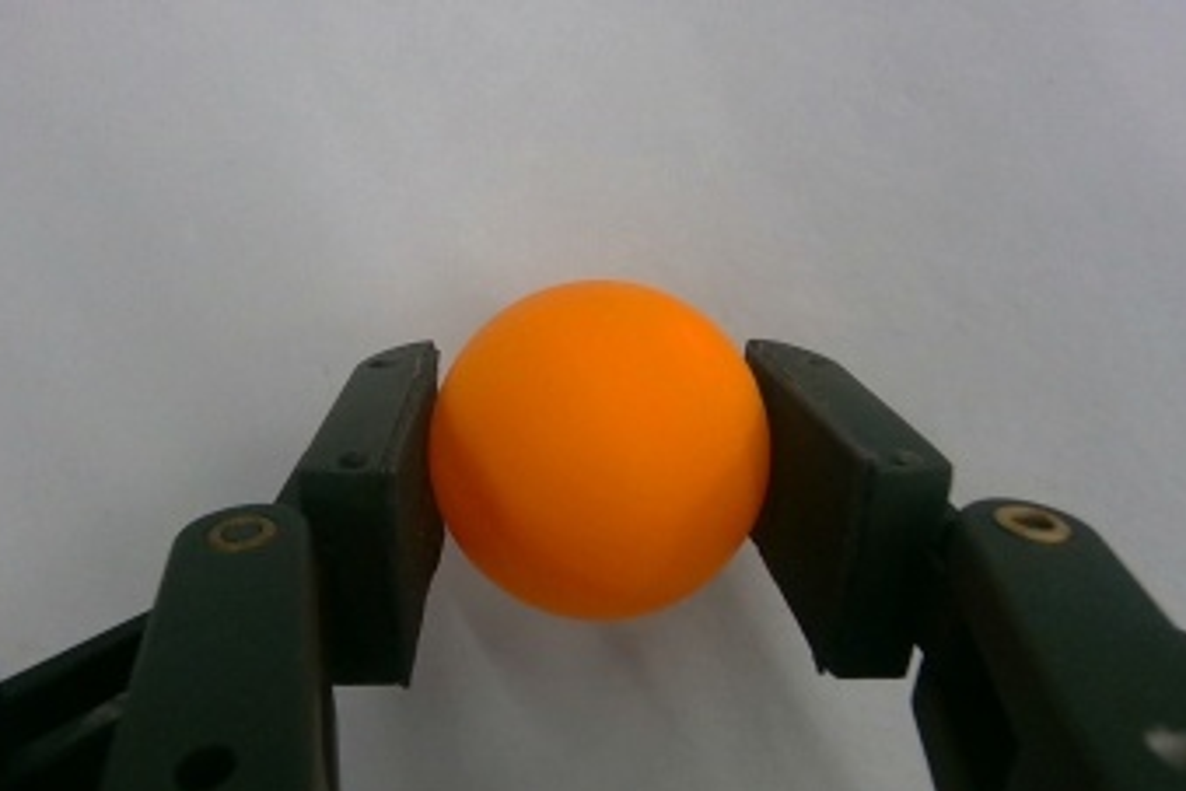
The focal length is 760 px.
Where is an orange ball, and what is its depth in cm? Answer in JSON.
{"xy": [596, 425], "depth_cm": 8.6}
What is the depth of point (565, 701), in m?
0.118
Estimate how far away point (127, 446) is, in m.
0.118
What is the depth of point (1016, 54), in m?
0.124
